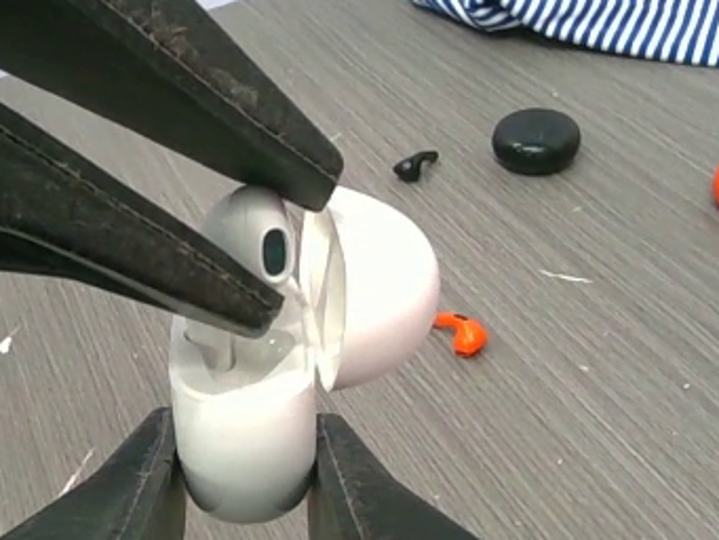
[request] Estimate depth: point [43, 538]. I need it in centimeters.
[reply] 8.3 centimetres
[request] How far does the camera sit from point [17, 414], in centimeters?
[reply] 38.2 centimetres
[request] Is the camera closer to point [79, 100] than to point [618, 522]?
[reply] yes
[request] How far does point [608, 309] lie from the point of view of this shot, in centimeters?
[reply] 41.1 centimetres
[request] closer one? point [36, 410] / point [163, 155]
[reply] point [36, 410]
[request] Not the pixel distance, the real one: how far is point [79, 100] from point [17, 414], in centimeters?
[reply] 31.3 centimetres
